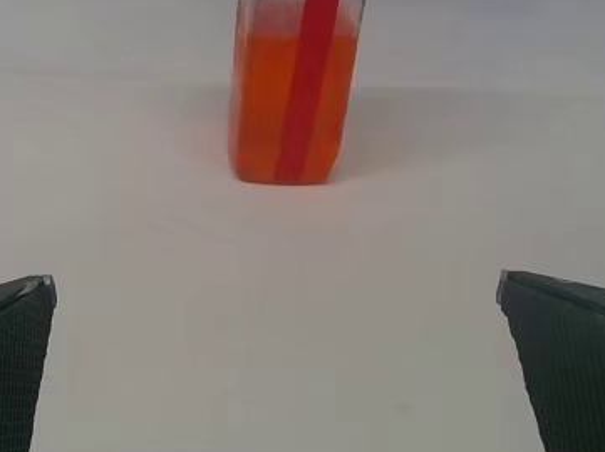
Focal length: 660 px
- The orange-red drink @ (289, 109) is how far from the camera (cm)? Return JSON.
- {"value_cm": 24.8}
- Determine whether the spot at pixel (315, 61) is positioned farther from the camera than the spot at pixel (580, 360). Return JSON.
- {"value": true}
- Let me know the depth of the spot at pixel (237, 250). [cm] Return JSON.
- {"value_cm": 23.0}
- the spot at pixel (242, 251) further than 30 cm from cam
Return JSON.
- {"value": false}
- Find the difference in distance from the camera, the spot at pixel (356, 9) versus the spot at pixel (14, 442). [cm] Return JSON.
- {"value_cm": 15.4}
- What's the camera depth reading for the spot at pixel (341, 49) (cm)? Return JSON.
- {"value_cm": 23.9}
